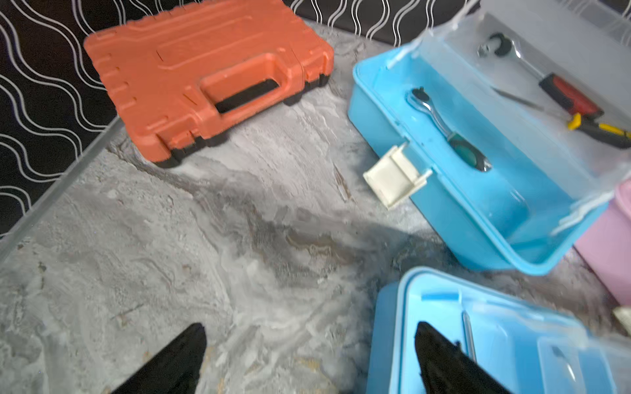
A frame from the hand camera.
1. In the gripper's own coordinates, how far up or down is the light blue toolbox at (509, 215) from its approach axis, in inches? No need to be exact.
3 down
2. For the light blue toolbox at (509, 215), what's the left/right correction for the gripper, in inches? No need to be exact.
10 right
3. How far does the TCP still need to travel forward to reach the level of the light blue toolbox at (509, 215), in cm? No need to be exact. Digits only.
17
